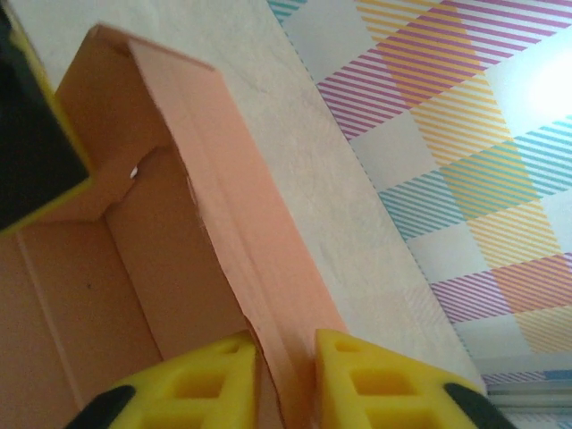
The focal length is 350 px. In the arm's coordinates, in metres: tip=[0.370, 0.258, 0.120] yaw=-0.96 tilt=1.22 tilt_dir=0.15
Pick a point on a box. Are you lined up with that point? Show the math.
Box: pixel (180, 254)
Where the gripper would land if it went straight down: (287, 348)
Error right in the picture ≈ 0.001 m
Error up in the picture ≈ 0.047 m
Picture right, in the arm's axes = (cos(yaw), sin(yaw)) = (cos(-0.96), sin(-0.96)) = (0.574, -0.819)
Picture up, in the arm's axes = (-sin(yaw), cos(yaw)) = (0.819, 0.574)
Move = error right * picture right + error up * picture up = 0.001 * (0.574, -0.819) + 0.047 * (0.819, 0.574) = (0.039, 0.026) m
Target = tip + move = (0.370, 0.258) + (0.039, 0.026) = (0.409, 0.284) m
Length of the move = sqrt(0.039^2 + 0.026^2) = 0.047 m
Lined up (within 0.02 m)? 0.047 >= 0.02, so no
